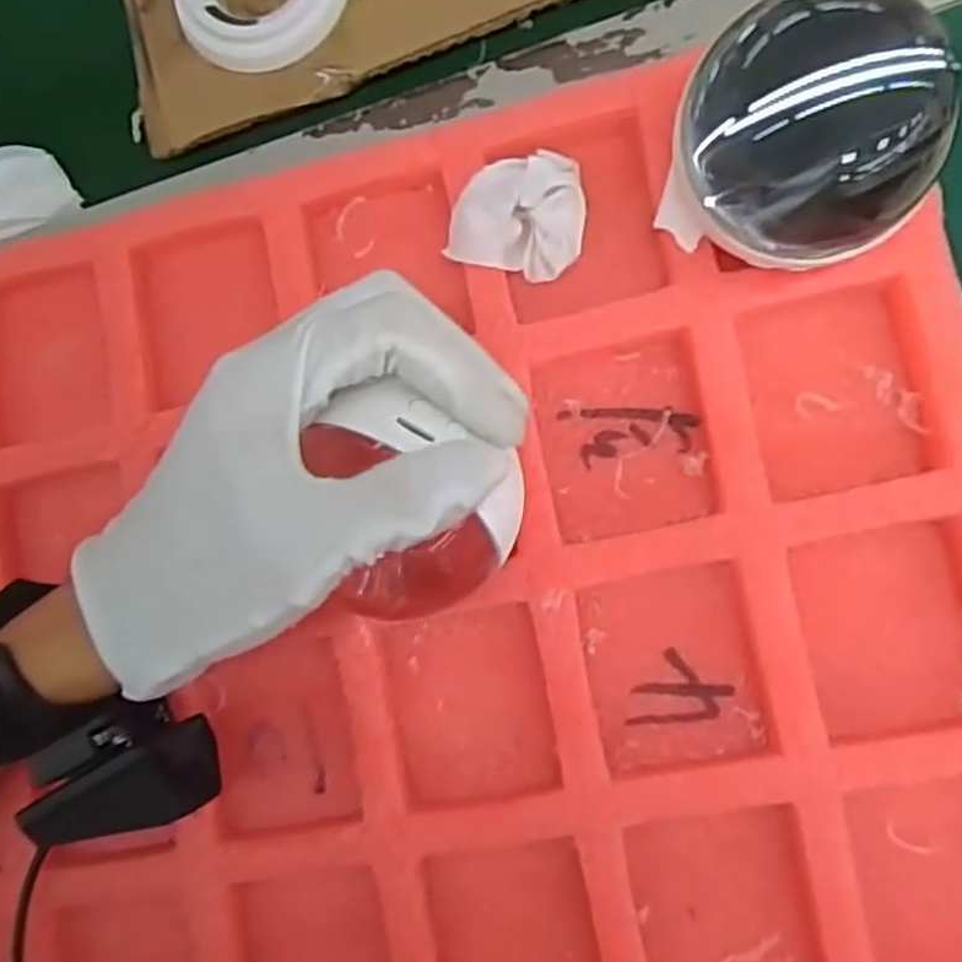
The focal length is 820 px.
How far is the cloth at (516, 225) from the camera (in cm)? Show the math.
Opposite edges: (449, 220), (587, 220)
Physical size ≈ 4.8 cm
Apparent size = 587 − 449 = 138 px
Distance = focal length × physical size ÷ apparent size = 820 × 4.8 ÷ 138 = 28.5 cm
